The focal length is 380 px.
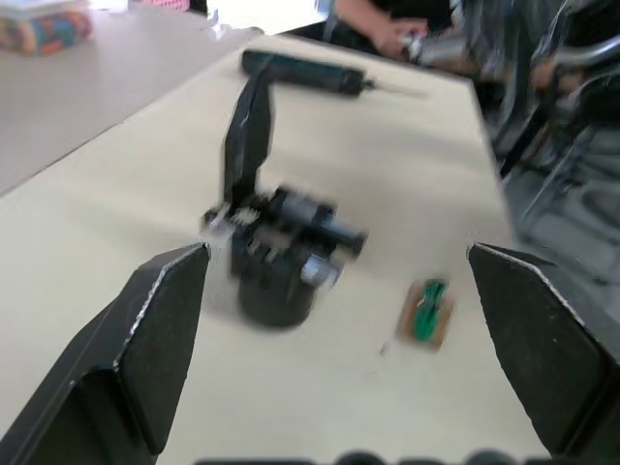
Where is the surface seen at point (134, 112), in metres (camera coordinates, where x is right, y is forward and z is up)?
(-0.180, 0.396, 0.120)

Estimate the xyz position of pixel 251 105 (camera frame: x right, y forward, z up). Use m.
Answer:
(-0.026, 0.174, 0.056)

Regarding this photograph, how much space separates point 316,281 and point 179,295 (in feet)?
0.379

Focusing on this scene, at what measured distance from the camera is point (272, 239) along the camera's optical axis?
7.95 inches

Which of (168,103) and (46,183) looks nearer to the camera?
(46,183)

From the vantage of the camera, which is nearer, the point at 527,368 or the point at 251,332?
the point at 527,368

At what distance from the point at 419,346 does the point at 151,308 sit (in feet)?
0.661

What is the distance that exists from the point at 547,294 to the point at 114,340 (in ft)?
0.249

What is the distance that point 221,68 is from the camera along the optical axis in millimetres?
535

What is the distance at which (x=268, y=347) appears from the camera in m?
0.217

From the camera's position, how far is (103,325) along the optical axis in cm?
6.4

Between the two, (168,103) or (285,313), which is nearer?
(285,313)

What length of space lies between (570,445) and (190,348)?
75 mm

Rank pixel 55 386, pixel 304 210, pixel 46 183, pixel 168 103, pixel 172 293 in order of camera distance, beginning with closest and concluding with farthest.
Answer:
pixel 55 386
pixel 172 293
pixel 304 210
pixel 46 183
pixel 168 103

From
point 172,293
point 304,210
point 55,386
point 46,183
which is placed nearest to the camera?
point 55,386

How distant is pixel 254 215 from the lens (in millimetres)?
211

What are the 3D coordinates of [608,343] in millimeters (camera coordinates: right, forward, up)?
(47, 59, -18)

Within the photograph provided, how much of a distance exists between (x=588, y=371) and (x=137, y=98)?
462mm

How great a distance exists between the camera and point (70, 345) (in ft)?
0.201

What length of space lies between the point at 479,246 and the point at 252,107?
0.119 m

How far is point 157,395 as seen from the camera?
6.8 centimetres

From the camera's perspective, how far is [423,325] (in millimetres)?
240

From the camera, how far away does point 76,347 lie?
0.061 metres
